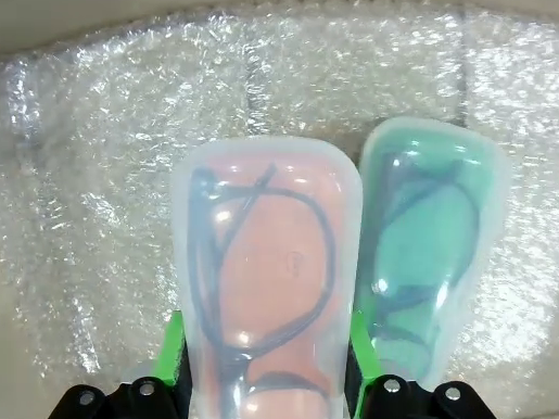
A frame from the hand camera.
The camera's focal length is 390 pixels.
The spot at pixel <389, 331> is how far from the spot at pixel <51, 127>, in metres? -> 0.191 m.
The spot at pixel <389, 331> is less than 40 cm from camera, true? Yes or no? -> Yes.
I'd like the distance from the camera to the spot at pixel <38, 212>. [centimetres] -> 18.5 cm.
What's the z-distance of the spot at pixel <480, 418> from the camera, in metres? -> 0.080 m.
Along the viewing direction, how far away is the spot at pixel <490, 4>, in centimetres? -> 13.0 cm.
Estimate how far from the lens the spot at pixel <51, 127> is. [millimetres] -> 175 mm.
